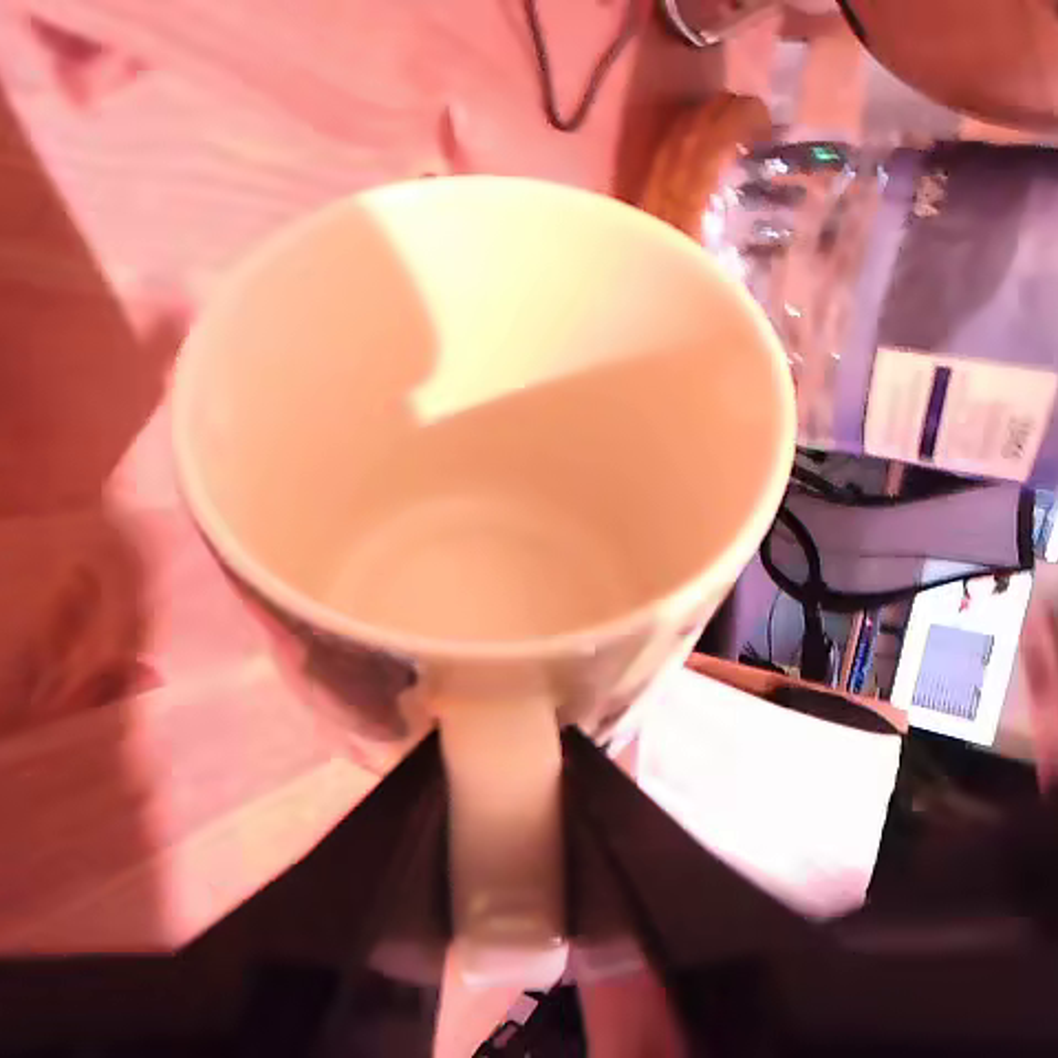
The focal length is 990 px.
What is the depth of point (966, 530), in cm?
250.8
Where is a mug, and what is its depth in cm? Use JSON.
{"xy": [486, 419], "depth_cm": 18.6}
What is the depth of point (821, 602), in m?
2.513
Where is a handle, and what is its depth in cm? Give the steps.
Position in the image: (501, 743)
Edges: (495, 698), (516, 983)
Size in the image = sqrt((516 - 495)^2 + (983 - 698)^2) = 286 px
Real size ≈ 3.4 cm
Depth = focal length * real size / size in the image = 990 * 3.4 / 286 = 11.8 cm
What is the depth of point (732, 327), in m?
0.143
